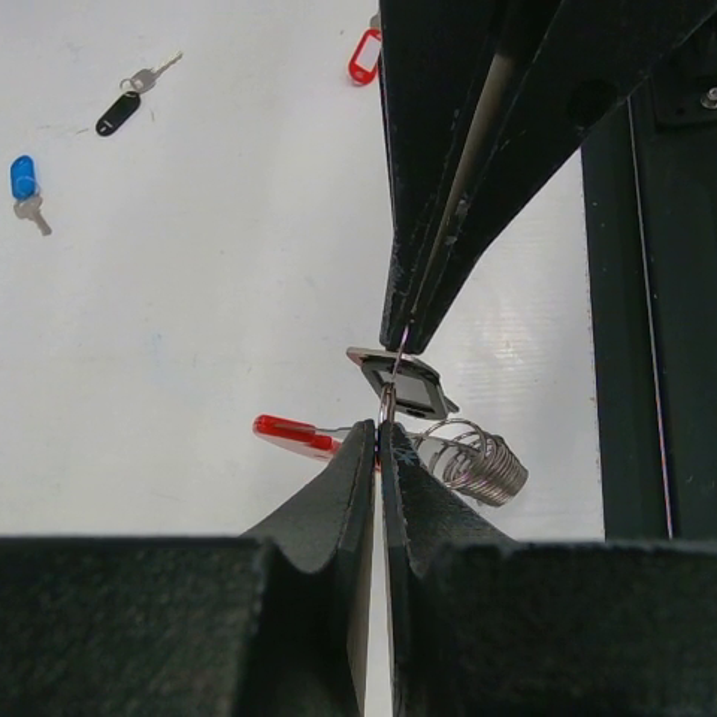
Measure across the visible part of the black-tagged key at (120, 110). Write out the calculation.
Real size ≈ 4.9 cm
Opposite edges: (98, 134), (138, 93)
Apparent size = sqrt((138 - 98)^2 + (134 - 93)^2) = 57 px
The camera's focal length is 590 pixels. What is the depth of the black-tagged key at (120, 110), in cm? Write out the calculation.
Depth = focal length * real size / apparent size = 590 * 4.9 / 57 = 50.7 cm
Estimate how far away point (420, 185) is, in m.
0.116
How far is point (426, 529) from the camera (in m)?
0.082
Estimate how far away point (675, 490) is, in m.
0.320
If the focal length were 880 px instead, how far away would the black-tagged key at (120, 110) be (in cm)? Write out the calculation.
Depth = focal length * real size / apparent size = 880 * 4.9 / 57 = 75.6 cm
